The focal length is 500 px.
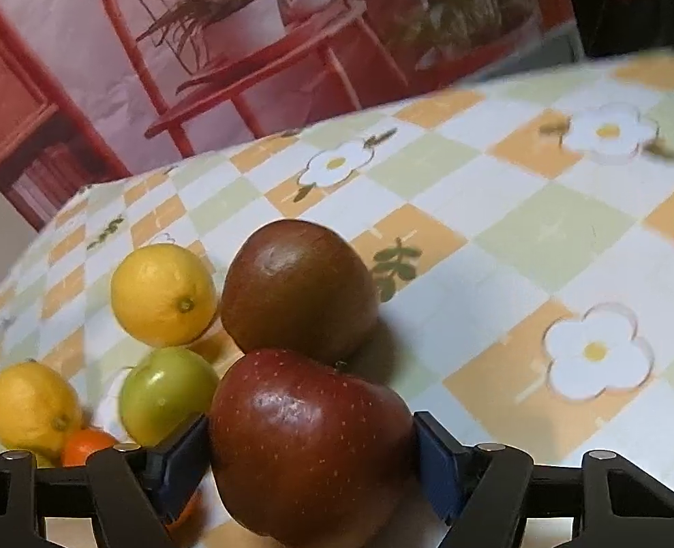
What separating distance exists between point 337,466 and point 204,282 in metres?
0.161

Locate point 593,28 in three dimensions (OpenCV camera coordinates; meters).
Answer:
(0.645, -0.620, 1.050)

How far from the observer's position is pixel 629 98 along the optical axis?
25.4 cm

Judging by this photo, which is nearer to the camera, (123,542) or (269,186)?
(123,542)

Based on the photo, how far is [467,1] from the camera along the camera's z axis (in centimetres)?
92.3

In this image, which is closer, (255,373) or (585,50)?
(255,373)

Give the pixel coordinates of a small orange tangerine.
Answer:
(88, 445)

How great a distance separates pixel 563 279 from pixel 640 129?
0.382 feet

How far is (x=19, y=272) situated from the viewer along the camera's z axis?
21.04 inches

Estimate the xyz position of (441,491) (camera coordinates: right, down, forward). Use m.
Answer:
(0.024, 0.048, 0.105)

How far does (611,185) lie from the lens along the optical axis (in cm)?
21.2

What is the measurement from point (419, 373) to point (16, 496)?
0.150m

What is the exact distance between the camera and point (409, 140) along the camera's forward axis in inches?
12.78

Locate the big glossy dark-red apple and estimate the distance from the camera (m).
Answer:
(310,448), 0.108 m

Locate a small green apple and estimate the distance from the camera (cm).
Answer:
[167, 394], 18.8 cm

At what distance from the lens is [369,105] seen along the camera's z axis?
96.7cm

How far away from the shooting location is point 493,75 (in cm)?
102.4

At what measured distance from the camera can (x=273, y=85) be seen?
2.890ft

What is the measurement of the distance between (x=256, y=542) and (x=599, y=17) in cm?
130.7

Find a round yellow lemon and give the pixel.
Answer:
[163, 295]

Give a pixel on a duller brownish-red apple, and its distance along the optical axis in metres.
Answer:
[300,292], 0.170 metres

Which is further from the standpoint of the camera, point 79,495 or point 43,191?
point 43,191
